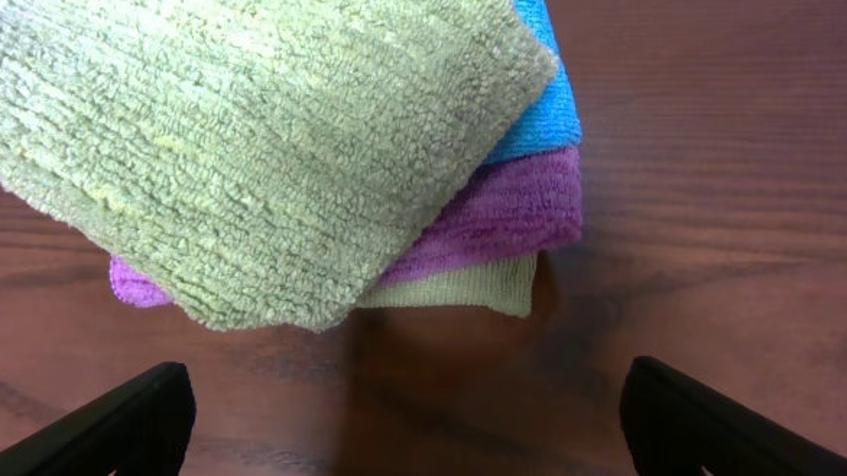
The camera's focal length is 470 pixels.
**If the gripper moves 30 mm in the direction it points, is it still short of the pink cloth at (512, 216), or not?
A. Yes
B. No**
A

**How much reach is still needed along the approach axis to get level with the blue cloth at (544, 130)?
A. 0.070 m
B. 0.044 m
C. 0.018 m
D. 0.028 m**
A

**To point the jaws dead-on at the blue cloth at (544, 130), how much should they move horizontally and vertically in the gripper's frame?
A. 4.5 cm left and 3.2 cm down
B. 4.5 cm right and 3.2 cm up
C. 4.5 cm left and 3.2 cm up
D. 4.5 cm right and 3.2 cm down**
B

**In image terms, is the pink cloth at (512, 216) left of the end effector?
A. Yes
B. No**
B

